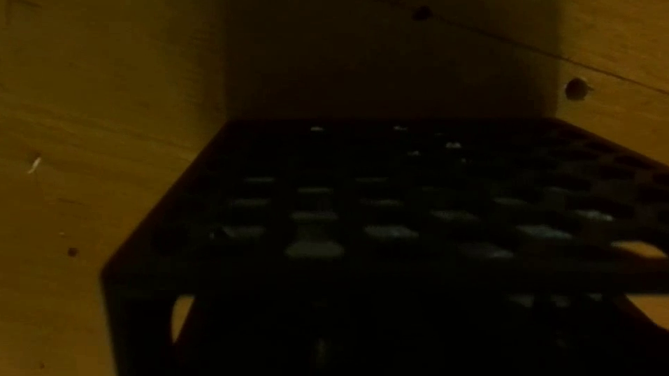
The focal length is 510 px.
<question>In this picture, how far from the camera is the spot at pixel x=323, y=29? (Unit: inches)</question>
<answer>7.9</answer>
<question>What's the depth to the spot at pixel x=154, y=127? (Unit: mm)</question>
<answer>210</answer>
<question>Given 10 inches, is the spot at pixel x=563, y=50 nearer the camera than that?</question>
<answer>yes</answer>
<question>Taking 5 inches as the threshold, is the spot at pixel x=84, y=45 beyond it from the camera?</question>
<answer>yes</answer>
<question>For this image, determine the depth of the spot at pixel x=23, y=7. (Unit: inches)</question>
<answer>7.6</answer>
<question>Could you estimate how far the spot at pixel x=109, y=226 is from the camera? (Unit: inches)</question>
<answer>8.8</answer>
